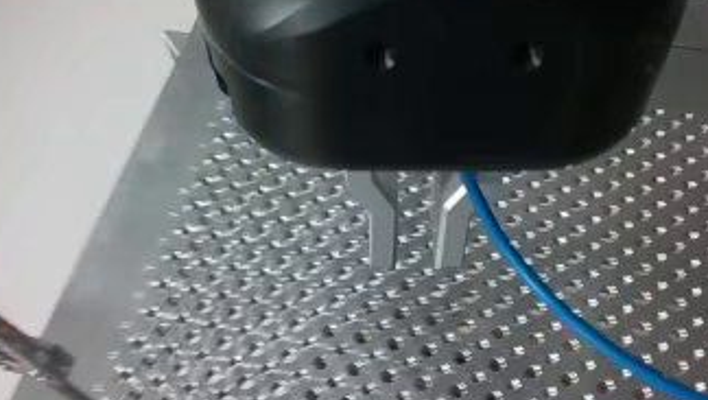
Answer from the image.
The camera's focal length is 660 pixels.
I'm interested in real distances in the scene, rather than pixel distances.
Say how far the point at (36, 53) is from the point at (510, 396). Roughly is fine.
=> 45 cm
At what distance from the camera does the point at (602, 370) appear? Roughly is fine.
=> 37 cm
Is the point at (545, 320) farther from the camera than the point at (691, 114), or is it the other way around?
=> the point at (691, 114)
